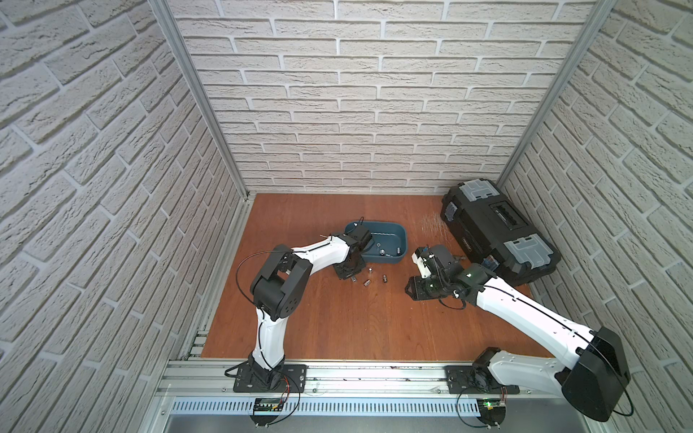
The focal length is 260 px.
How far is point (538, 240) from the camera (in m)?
0.85
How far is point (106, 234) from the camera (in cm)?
57.0
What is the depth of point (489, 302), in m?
0.53
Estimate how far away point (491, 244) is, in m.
0.86
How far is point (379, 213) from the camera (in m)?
1.17
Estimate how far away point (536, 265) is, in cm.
80.6
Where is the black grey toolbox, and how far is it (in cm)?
(479, 213), 94.5 cm
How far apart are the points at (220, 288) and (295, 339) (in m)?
0.35
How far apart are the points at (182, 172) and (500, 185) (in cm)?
125.8
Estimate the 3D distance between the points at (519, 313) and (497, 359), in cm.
23.1
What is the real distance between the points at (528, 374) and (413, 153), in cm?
82.7
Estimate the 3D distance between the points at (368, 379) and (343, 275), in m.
0.31
